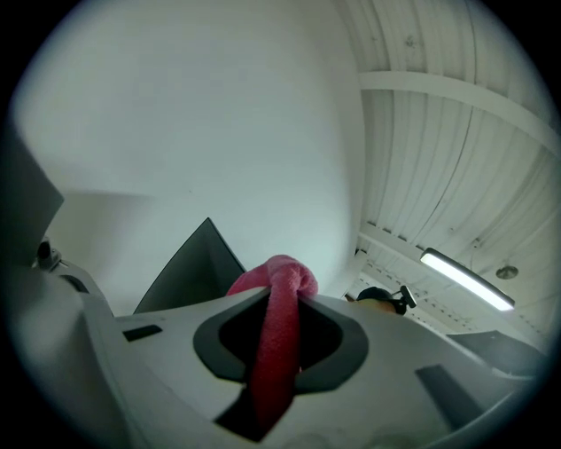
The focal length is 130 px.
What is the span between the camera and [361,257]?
2383 mm

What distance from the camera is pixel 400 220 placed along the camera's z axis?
1209mm

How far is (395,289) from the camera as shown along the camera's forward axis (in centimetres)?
207.6

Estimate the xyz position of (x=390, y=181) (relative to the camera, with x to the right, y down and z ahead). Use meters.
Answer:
(1.033, -0.405, 1.015)

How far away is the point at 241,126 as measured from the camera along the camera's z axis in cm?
32.3

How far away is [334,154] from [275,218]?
48.3 centimetres

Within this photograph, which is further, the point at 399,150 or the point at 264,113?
the point at 399,150

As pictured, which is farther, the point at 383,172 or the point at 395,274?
the point at 395,274

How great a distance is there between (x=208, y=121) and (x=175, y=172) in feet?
0.507

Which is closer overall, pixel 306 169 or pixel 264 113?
pixel 264 113

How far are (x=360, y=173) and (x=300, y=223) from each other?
2.461ft

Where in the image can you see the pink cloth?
[277, 339]

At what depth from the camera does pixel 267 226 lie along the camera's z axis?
56.2 cm

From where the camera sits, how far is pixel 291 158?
0.485 m

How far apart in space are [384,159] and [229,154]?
124.4cm

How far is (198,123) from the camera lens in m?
0.254

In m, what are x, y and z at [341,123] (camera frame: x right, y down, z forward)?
(0.324, -0.537, 0.576)

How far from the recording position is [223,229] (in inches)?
17.11
